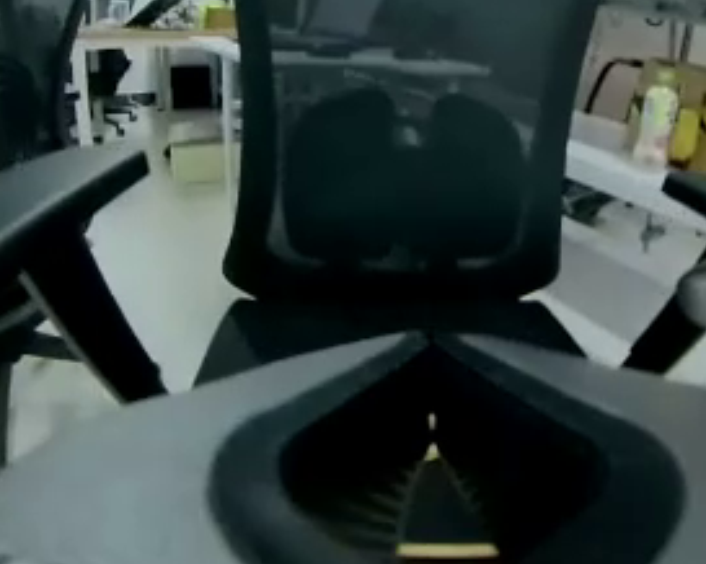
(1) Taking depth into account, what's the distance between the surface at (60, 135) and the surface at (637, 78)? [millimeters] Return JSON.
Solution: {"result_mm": 1825}
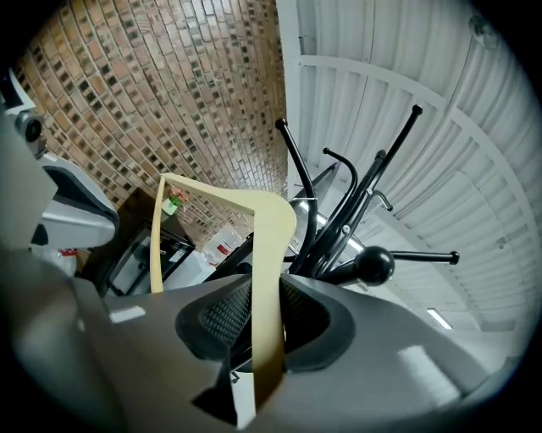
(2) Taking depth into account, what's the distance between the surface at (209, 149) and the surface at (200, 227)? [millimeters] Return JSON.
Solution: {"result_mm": 761}
